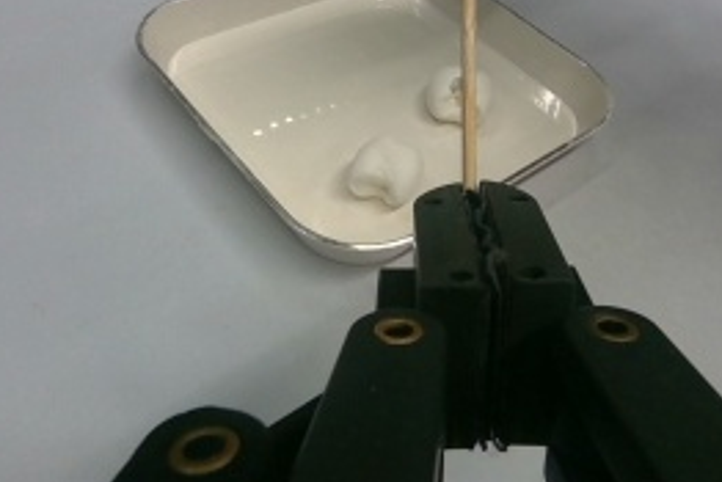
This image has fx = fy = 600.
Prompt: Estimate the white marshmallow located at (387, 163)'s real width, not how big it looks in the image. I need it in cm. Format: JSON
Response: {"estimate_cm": 2.5}

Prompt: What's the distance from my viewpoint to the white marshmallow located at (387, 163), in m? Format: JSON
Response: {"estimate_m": 0.214}

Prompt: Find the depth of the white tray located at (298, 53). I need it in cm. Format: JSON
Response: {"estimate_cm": 26.1}

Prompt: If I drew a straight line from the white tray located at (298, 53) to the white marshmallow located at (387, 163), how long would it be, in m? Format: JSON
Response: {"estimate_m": 0.081}

